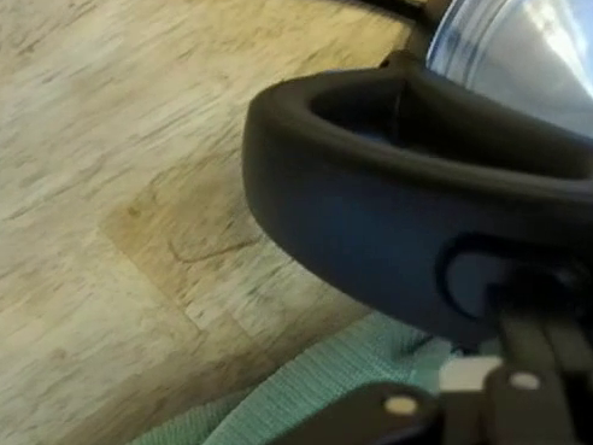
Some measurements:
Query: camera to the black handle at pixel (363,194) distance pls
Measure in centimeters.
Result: 18.9
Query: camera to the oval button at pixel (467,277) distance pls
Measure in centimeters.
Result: 17.8
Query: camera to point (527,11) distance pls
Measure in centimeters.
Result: 29.7
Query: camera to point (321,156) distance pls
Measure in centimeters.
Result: 19.5
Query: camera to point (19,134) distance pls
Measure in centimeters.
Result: 34.4
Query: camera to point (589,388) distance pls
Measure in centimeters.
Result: 12.4
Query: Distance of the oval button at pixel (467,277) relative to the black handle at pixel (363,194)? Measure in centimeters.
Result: 2.9
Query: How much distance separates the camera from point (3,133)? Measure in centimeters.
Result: 34.3
